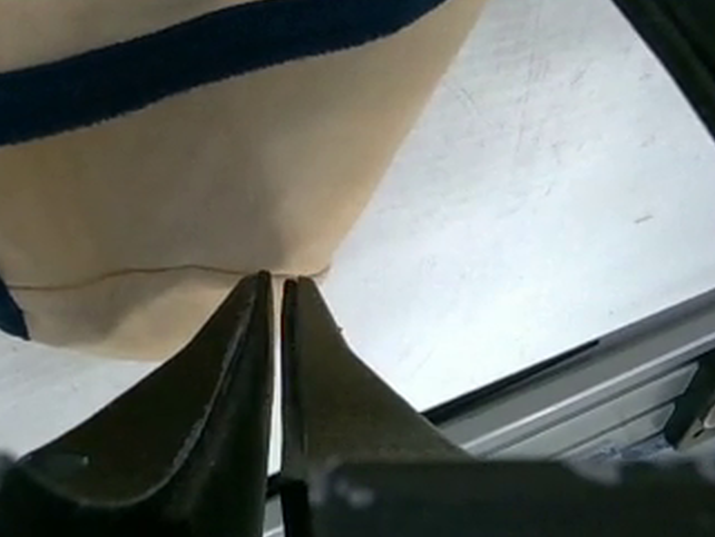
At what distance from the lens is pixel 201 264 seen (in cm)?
15.2

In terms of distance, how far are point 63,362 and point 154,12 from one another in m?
0.107

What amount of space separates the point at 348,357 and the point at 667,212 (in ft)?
0.569

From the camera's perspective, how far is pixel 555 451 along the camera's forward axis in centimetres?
34.8

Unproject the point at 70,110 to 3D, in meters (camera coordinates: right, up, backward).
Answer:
(-0.030, 0.016, -0.088)

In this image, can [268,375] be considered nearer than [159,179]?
Yes

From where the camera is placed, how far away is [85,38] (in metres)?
0.087

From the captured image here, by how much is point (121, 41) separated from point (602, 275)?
199 millimetres

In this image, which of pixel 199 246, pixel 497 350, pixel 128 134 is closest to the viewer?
pixel 128 134

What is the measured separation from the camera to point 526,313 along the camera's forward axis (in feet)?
0.844

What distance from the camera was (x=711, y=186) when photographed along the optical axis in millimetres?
254

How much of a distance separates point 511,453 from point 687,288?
0.283 ft

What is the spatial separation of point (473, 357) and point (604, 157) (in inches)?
2.92

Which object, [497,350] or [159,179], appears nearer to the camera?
[159,179]

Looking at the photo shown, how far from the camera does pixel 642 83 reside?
0.662 ft

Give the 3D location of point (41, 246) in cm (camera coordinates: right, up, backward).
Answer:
(-4.5, 0.3, -12.2)

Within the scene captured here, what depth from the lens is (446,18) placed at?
14.2 centimetres

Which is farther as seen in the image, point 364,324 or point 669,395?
point 669,395

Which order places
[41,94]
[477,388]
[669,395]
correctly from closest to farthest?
[41,94]
[477,388]
[669,395]

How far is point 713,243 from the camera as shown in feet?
0.925

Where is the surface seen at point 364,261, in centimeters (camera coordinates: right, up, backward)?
(0.1, 0.2, -20.1)

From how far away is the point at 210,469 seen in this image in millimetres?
73

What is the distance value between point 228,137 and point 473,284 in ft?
0.351
